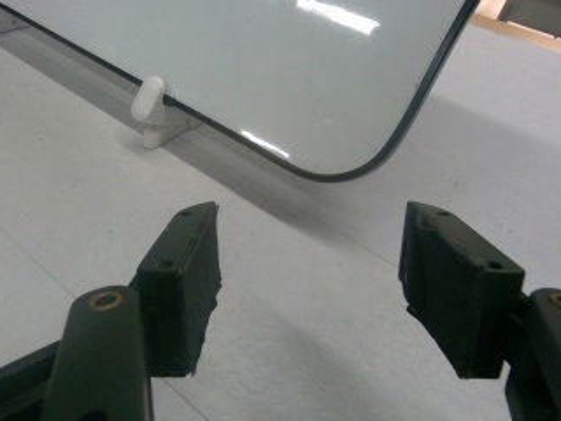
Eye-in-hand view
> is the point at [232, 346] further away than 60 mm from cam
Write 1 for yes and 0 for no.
1
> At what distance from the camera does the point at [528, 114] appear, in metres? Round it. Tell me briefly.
From the lens, the point at [528, 114] is about 0.26 m away.
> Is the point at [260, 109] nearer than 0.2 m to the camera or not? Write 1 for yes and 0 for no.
1
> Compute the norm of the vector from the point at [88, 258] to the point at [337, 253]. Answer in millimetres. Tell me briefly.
The distance from the point at [88, 258] to the point at [337, 253] is 103 mm.
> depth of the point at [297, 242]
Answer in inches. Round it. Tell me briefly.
The point at [297, 242] sits 7 in from the camera.
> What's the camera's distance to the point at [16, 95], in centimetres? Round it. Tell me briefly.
The distance from the camera to the point at [16, 95] is 22 cm.
